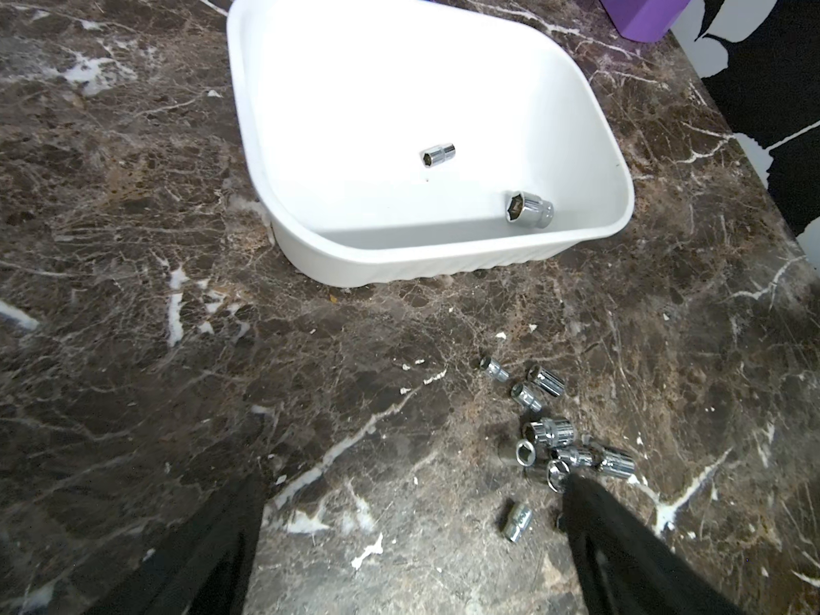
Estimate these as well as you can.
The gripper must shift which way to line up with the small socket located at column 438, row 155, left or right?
right
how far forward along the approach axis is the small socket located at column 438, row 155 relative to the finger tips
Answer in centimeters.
21.1 cm
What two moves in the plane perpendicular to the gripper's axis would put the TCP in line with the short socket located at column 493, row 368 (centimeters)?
right: 4.8 cm, then down: 4.8 cm
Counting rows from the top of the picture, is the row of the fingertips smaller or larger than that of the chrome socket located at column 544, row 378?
larger
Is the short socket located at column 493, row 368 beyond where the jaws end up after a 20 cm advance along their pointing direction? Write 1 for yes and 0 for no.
0
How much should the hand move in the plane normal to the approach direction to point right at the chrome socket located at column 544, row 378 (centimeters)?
right: 8.5 cm, then down: 6.2 cm
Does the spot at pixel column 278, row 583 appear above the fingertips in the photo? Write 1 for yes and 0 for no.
0
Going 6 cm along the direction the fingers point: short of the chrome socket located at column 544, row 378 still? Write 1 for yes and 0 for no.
1
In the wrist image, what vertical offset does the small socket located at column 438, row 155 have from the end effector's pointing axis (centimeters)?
up: 6.2 cm
